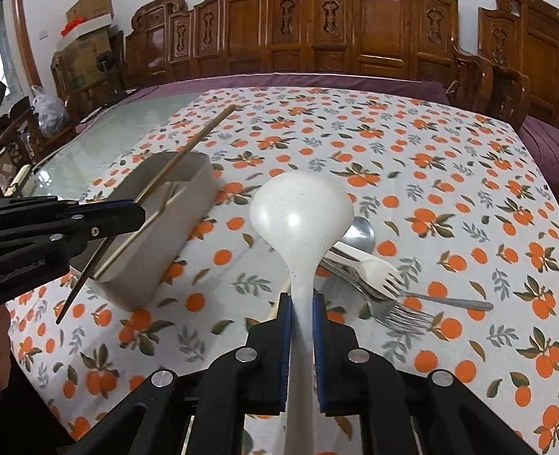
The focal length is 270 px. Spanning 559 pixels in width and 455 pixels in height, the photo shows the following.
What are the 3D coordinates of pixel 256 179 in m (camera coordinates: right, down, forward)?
(-0.032, -0.066, 0.369)

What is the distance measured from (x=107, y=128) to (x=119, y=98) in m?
1.111

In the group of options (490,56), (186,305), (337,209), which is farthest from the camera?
(490,56)

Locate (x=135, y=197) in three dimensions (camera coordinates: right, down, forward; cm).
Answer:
(-20.9, -4.4, 35.0)

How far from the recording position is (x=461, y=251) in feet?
0.796

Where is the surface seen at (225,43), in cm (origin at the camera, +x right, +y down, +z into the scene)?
(-32.4, -102.4, 123.6)

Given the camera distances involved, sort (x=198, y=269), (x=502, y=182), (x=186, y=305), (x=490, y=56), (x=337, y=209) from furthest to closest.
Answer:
(x=490, y=56), (x=502, y=182), (x=198, y=269), (x=186, y=305), (x=337, y=209)

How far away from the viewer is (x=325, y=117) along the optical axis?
492mm

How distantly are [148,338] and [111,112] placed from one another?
1008mm

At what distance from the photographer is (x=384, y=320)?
208 mm

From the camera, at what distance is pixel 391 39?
92.7 cm

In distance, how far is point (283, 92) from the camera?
623 millimetres

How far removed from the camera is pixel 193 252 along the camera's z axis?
0.291 m

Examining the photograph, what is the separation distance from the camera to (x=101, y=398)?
17.9 cm

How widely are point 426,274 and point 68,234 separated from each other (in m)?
0.282

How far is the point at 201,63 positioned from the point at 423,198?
5.077ft

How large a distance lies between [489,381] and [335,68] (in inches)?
51.25

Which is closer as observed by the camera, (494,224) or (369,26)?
(494,224)

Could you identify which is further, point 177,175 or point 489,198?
point 177,175

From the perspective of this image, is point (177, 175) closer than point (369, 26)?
Yes

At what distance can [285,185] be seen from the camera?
140 mm

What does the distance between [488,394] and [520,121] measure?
0.744 metres

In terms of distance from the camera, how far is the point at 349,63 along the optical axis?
1.062m
